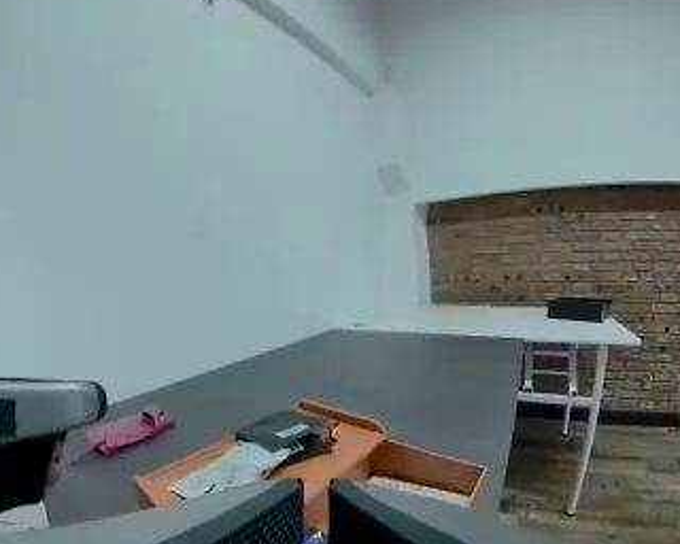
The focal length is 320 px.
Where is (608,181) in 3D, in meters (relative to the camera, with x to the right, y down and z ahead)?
(1.350, -0.504, 1.383)

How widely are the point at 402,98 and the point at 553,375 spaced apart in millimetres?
1755

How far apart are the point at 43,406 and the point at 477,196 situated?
2.053 metres

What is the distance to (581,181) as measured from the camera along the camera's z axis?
1460 millimetres

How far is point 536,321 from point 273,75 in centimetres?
142.1

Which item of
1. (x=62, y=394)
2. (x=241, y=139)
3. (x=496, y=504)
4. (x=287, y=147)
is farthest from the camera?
(x=287, y=147)

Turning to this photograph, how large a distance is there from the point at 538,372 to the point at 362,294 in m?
0.870

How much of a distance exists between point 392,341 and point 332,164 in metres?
0.855

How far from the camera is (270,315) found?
108.4cm

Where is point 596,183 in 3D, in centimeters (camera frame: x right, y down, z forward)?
(130.3, -49.5, 142.9)

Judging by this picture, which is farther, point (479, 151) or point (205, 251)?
point (479, 151)

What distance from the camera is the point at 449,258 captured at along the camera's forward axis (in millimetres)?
1960

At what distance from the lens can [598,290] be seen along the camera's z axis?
150.8cm

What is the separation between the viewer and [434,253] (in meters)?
2.010

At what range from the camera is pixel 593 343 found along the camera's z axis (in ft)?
2.892

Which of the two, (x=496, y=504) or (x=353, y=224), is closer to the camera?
(x=496, y=504)

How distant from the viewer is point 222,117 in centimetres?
97.0

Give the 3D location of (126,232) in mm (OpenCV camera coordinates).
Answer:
(-517, -112, 703)

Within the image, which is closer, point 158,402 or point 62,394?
point 62,394

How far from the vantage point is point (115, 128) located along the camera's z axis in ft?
2.246

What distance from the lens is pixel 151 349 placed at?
2.378 ft

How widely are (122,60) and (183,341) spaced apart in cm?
77.3

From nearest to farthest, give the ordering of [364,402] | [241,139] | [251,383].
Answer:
[364,402]
[251,383]
[241,139]
